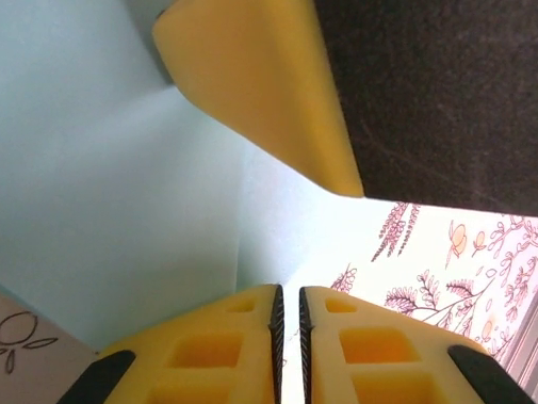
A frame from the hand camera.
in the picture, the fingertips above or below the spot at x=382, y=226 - below
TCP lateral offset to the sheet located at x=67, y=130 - 1.5 in left
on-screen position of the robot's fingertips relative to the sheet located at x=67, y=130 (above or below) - below
